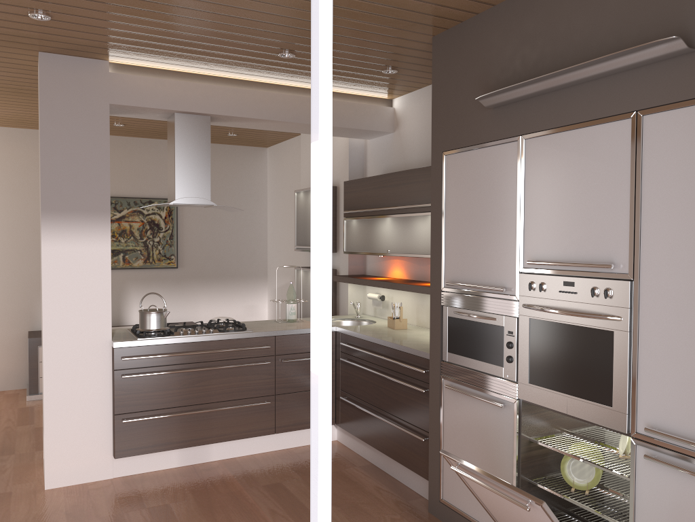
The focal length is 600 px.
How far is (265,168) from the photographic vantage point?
24.4ft

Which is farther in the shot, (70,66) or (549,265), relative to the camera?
(70,66)

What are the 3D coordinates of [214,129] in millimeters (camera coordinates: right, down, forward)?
(-1373, -1359, 6227)

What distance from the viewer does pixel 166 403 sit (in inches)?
158

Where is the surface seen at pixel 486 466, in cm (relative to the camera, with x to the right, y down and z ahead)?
(70, 103, 303)

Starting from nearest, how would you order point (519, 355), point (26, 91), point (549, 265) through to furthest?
point (549, 265), point (519, 355), point (26, 91)

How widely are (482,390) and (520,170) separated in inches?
43.7

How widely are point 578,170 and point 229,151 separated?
537 cm

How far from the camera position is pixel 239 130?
6260 mm

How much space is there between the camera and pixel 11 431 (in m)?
4.88

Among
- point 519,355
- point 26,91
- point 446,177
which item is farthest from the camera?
point 26,91

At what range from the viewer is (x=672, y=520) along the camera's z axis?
2149 millimetres

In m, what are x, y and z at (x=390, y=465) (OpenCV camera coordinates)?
(0.29, 1.36, 4.00)

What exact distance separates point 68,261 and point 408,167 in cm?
251

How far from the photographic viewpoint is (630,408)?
7.56 ft

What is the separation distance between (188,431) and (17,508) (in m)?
1.06

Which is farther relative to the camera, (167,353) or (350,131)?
(350,131)

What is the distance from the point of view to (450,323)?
3.27m

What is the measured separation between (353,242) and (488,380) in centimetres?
208

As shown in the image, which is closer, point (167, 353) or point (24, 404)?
point (167, 353)

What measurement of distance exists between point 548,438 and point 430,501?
896mm

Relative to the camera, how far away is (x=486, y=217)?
3.00 m

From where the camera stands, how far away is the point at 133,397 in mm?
3909
